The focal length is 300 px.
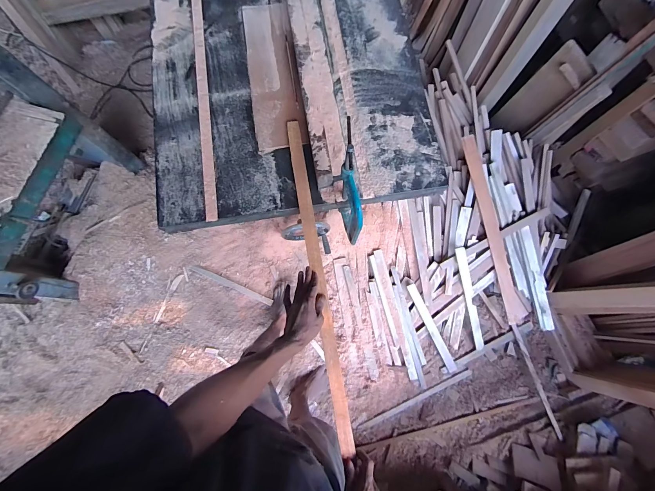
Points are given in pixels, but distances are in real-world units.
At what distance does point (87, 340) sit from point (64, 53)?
1.421 metres

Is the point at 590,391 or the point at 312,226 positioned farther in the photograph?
the point at 590,391

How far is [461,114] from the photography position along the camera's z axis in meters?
1.332

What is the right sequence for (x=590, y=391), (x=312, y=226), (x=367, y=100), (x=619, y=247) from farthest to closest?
(x=590, y=391)
(x=619, y=247)
(x=367, y=100)
(x=312, y=226)

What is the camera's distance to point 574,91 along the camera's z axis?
1.119 m

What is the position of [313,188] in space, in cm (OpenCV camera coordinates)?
(-3.3, -13.8, 72.3)

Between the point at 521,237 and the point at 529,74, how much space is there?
0.729 meters

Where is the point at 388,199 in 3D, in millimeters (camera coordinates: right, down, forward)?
(151, -116, 739)

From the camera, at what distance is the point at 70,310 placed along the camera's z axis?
1336mm

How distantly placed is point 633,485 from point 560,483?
0.301 meters

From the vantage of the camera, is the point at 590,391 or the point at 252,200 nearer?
the point at 252,200

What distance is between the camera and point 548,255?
133.0cm

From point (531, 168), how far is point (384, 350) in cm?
102.5

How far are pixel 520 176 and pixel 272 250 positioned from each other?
1.140m

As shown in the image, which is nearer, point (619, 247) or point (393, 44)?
point (393, 44)

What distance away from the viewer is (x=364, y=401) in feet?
4.291

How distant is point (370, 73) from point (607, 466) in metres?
1.671

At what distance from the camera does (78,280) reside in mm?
1277

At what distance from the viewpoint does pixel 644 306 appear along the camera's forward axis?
1.120 m

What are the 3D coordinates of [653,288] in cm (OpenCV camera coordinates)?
(117.6, 15.6, 106.6)

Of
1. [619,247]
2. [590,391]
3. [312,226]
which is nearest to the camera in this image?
[312,226]

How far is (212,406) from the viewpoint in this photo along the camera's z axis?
0.395 m

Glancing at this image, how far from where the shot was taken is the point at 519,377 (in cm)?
136.9
